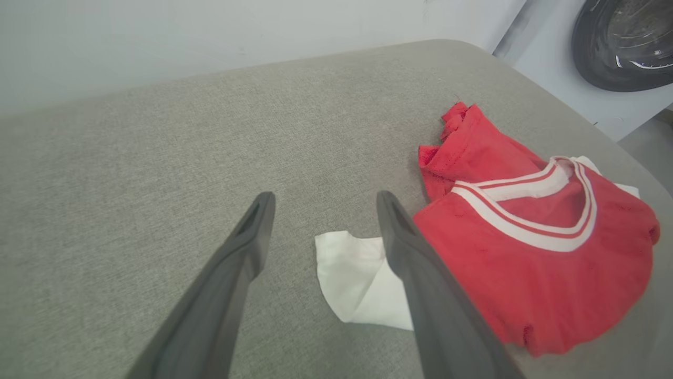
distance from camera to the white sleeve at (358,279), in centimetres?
17.5 centimetres.

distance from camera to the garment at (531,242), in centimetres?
18.0 centimetres.

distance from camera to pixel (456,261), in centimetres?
16.4 centimetres.

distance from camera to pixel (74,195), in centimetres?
18.5 centimetres.

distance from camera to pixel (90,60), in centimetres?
35.5 centimetres.

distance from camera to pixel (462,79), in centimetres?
40.3 centimetres.

